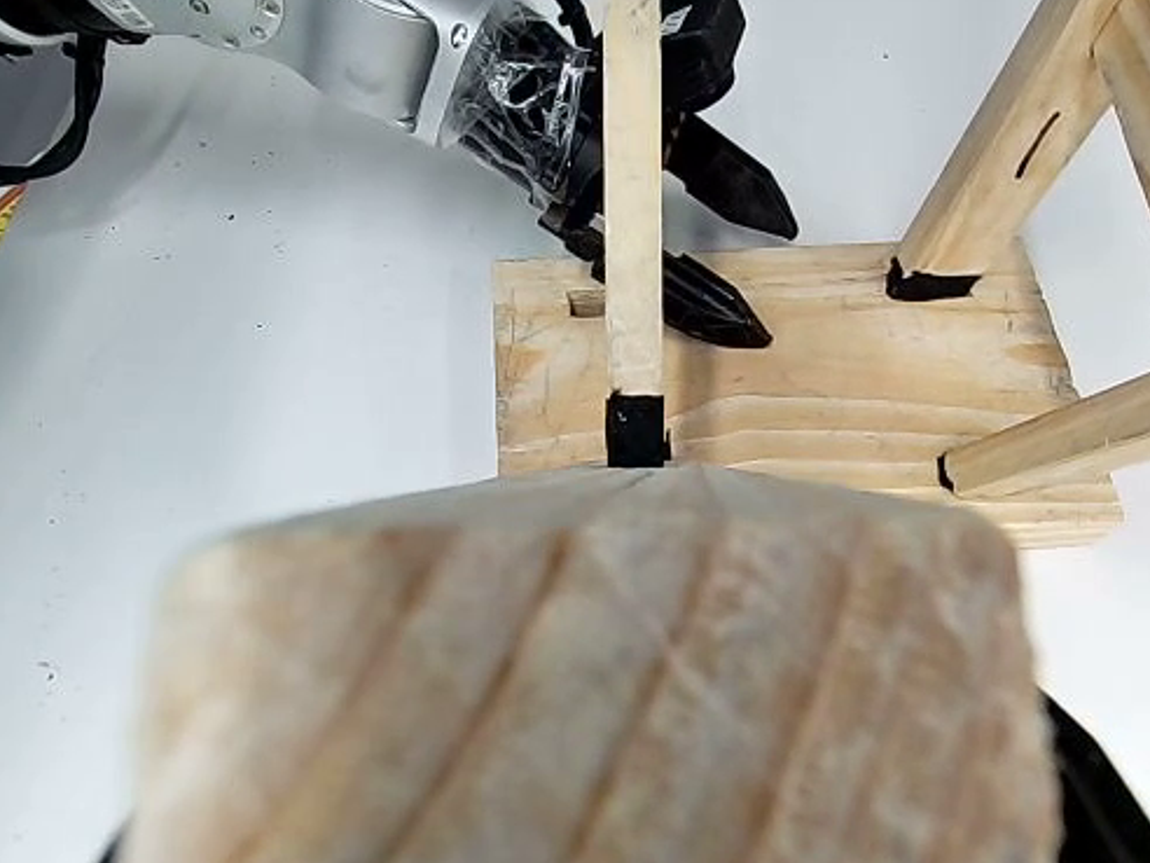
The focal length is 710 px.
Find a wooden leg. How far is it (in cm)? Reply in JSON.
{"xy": [1045, 101], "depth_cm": 23.1}
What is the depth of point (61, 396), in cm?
29.5
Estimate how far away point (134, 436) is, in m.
0.291
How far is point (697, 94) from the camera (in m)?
0.232
